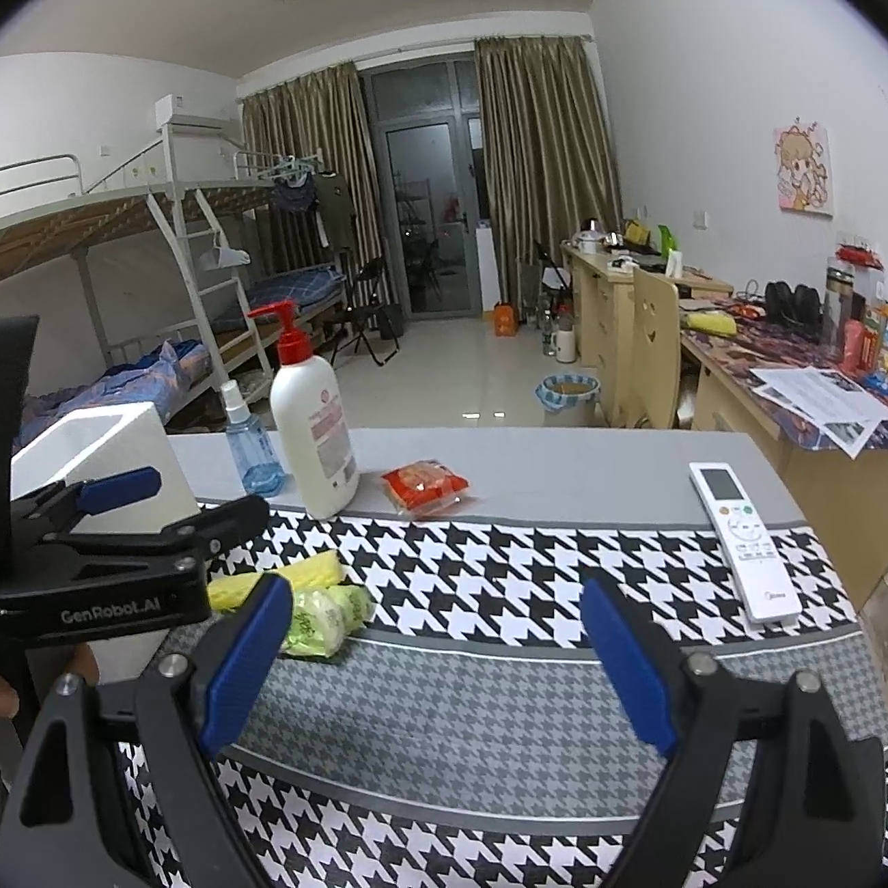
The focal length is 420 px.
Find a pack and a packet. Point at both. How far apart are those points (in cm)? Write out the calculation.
Pack: pixel (323, 619), depth ≈ 24.9 cm
Packet: pixel (425, 486), depth ≈ 36.9 cm
Gap across the image ≈ 10.2 cm
Depth gap = 36.9 − 24.9 = 12.0 cm
Distance = √(gap across the image² + depth gap²) = √(10.2² + 12.0²) = 15.7 cm
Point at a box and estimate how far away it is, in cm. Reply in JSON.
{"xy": [108, 458], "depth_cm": 22.5}
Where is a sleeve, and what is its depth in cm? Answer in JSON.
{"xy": [315, 570], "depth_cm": 28.4}
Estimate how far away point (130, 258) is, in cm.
209.2
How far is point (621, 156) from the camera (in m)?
2.46
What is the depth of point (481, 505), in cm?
37.9
